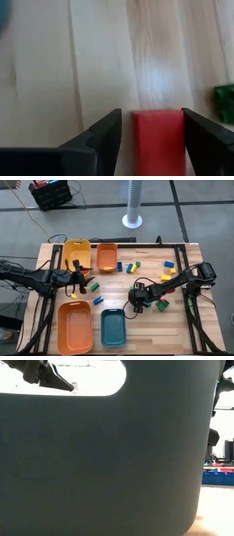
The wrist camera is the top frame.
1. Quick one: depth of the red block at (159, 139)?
about 9.0 centimetres
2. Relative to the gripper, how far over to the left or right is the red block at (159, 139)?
0.3 centimetres right
